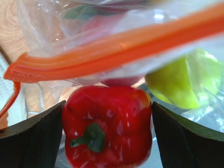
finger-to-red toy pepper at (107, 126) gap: 0.041 m
